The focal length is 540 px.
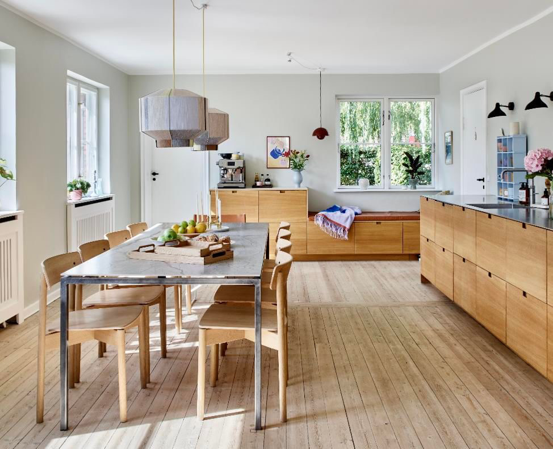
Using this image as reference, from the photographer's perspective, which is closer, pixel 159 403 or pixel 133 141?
pixel 159 403

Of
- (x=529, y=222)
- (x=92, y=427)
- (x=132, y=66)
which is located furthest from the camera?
(x=132, y=66)

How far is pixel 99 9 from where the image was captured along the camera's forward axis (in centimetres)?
462

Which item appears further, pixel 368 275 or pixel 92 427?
pixel 368 275

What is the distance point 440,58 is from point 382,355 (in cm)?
461

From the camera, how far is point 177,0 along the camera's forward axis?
4391mm

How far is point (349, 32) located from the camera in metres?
5.44

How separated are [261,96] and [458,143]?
2.83 m

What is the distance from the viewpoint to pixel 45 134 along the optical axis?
515 cm

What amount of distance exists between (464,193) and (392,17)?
9.59 feet

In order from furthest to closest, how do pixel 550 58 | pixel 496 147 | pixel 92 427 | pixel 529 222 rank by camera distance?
1. pixel 496 147
2. pixel 550 58
3. pixel 529 222
4. pixel 92 427

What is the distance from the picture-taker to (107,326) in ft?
9.00

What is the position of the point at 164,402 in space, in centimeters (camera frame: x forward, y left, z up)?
(296, 62, -98)

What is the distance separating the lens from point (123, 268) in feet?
9.19

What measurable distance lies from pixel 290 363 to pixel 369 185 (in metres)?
4.95

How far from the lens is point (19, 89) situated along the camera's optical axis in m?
4.63

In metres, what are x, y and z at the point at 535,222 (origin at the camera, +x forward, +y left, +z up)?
(3.22, -1.55, 0.01)

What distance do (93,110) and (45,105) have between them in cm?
162

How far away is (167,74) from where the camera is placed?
25.6 ft

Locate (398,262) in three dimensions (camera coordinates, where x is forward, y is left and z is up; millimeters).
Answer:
(7363, -1666, -520)

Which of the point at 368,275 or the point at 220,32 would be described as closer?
the point at 220,32

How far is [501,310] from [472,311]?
61cm

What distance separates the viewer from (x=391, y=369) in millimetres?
3436
